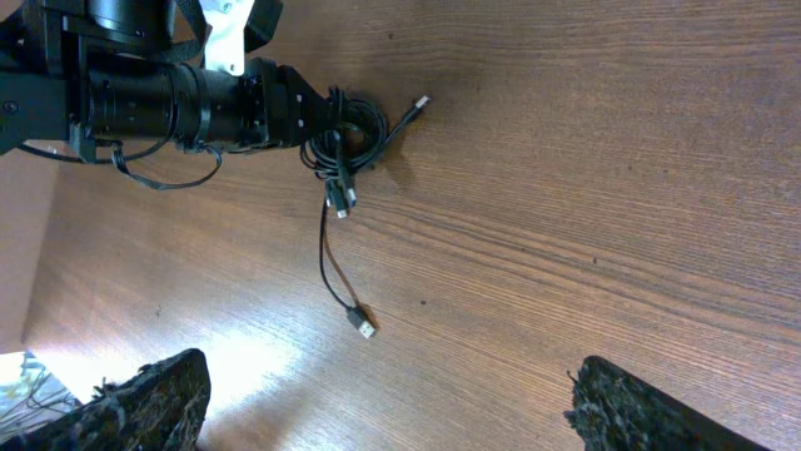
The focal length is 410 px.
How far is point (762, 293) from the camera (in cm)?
24.4
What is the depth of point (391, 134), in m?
0.393
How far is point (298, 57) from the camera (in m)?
0.482
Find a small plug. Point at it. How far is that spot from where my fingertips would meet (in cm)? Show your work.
Where the fingertips would meet: pixel (396, 374), depth ≈ 9.5 cm
Small plug: pixel (357, 315), depth ≈ 38.6 cm
Forward = object depth - fingertip depth = 38.6 - 9.5 = 29.1 cm
Right of the fingertips ≈ -3.7 cm
Down from the fingertips ≈ 5.1 cm
Straight-line distance = √(forward² + right² + down²) = √(29.1² + (-3.7)² + 5.1²) = 29.8 cm
